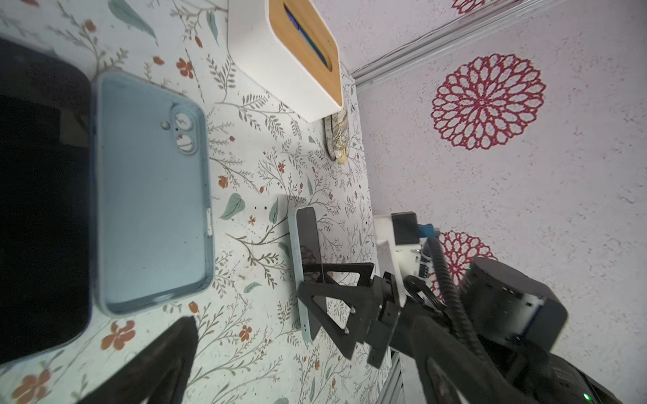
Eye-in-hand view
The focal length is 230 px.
If you cut the picture in two and binned the half with the pale blue case located at (153,253), which half, left or right, did you bin?
=> left
Looking at this photo's reflection in a mirror, which side of the picture is the pale blue case located at (153,253) on, right or left?
=> right
